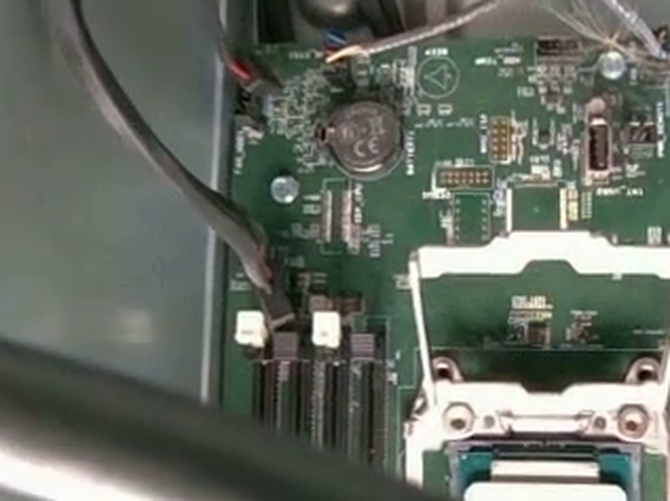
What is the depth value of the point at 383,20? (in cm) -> Roughly 25.6 centimeters.
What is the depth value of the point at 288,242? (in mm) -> Somewhere near 247 millimeters.
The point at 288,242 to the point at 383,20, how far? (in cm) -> roughly 7.5 centimeters
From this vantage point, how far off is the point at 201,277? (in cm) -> Estimated at 23.9 centimeters.
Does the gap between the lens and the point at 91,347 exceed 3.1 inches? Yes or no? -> yes
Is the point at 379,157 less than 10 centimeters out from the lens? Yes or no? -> no
